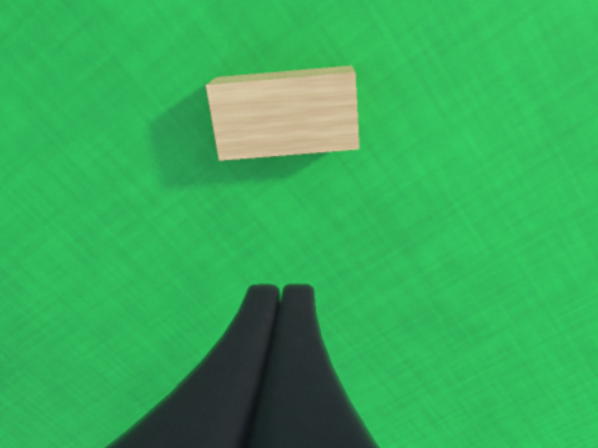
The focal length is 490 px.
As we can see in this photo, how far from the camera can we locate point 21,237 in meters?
0.187

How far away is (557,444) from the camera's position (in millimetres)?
224

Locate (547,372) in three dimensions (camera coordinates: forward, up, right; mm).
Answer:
(206, -64, 107)

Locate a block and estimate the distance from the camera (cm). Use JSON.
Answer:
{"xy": [285, 112], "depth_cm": 14.7}

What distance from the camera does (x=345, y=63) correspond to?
0.512 feet

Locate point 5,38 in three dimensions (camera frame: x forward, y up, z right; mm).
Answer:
(157, 59, -92)

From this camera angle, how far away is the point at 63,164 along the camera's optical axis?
0.571ft

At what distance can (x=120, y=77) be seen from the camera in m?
0.161

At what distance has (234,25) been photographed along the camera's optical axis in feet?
0.501

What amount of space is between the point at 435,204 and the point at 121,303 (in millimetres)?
129

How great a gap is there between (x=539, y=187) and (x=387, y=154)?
57 millimetres

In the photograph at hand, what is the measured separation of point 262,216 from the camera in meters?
0.180

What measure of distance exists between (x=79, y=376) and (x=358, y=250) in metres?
0.133

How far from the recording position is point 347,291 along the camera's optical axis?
7.57 inches
